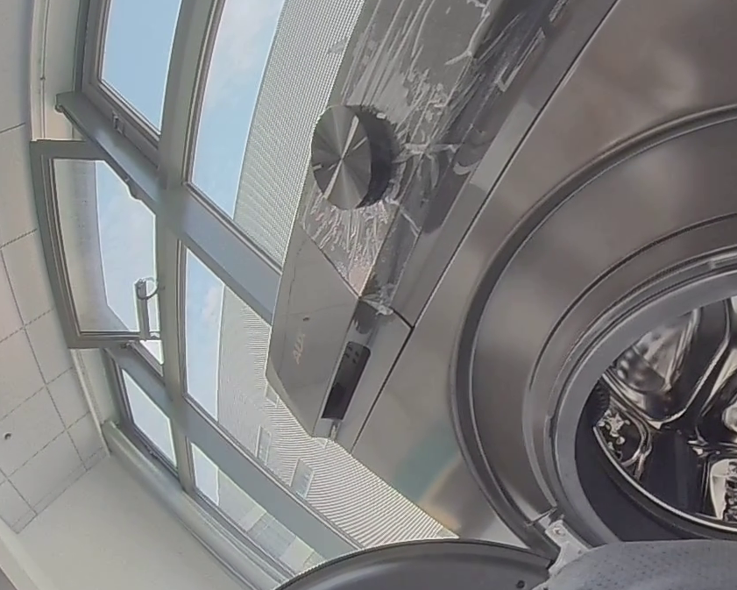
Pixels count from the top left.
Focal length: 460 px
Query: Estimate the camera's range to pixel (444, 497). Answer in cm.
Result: Close to 39.0 centimetres.
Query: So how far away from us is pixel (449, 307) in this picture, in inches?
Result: The camera is 11.0 inches from pixel (449, 307).
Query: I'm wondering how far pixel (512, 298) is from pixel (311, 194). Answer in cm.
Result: roughly 15.4 centimetres
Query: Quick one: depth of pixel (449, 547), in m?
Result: It's about 0.329 metres away.
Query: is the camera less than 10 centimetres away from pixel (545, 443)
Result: No.
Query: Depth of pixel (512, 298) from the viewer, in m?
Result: Its depth is about 0.260 metres.
